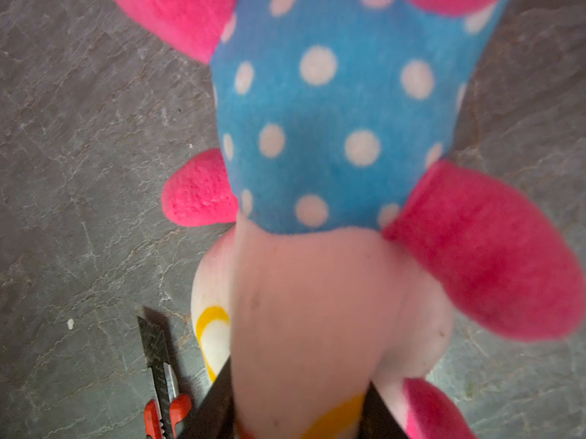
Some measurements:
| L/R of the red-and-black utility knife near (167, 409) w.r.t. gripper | Left. |
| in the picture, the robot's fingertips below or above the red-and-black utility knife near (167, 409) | Above. |
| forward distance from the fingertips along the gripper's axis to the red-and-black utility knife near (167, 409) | 3 cm. |
